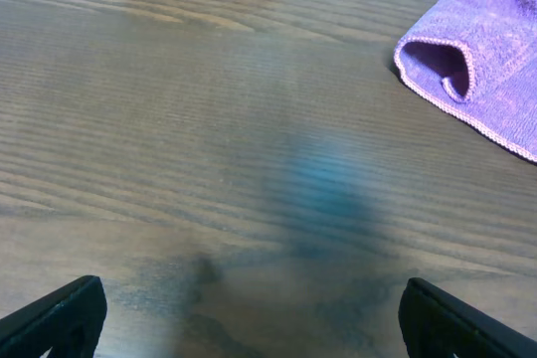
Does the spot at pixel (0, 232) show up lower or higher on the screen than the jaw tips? Higher.
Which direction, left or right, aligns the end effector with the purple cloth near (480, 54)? Right.
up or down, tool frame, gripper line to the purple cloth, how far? 2.1 inches up.
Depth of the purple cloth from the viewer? 8.5 inches.
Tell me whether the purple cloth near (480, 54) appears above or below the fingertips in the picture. Above.
